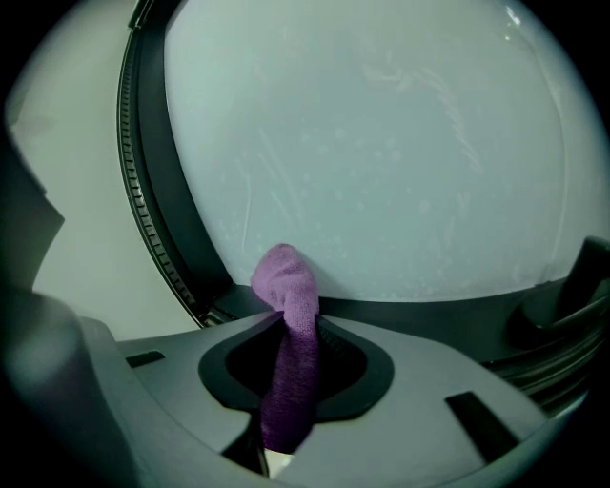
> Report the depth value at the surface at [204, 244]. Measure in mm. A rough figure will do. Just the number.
200
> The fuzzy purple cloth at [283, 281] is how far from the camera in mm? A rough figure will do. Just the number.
117
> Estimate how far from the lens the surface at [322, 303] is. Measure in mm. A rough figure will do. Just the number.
141
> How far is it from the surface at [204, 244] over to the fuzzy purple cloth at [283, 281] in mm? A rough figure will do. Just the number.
166
